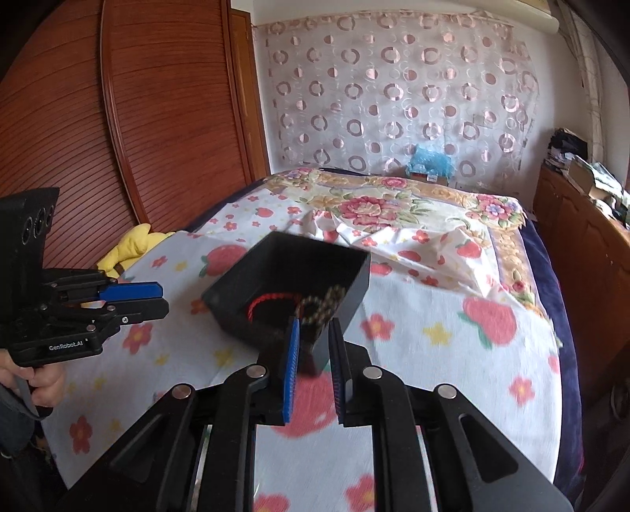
Input: How much distance separates the camera from the spot at (173, 222)?
Output: 941 mm
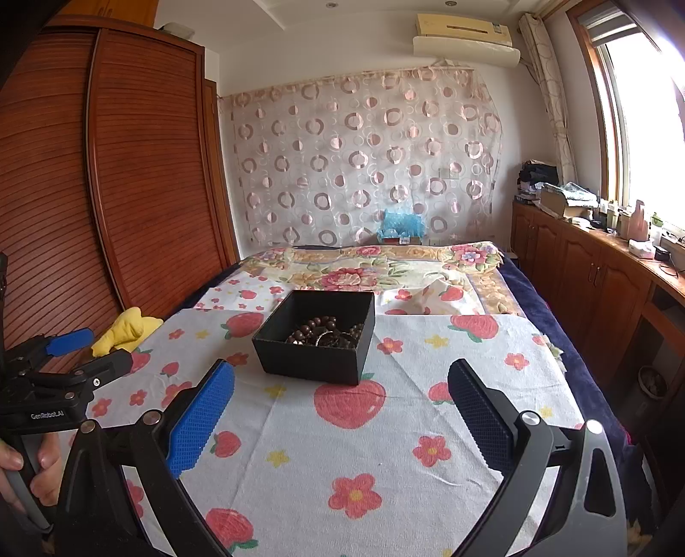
Input: How much distance separates the camera from the spot at (537, 263)?
Output: 1484 mm
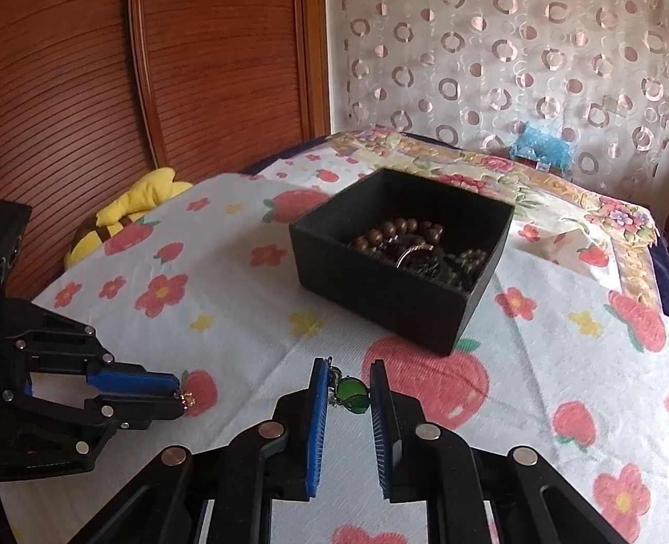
Input: How much distance separates the camera from the spot at (452, 101)?
Output: 1697 mm
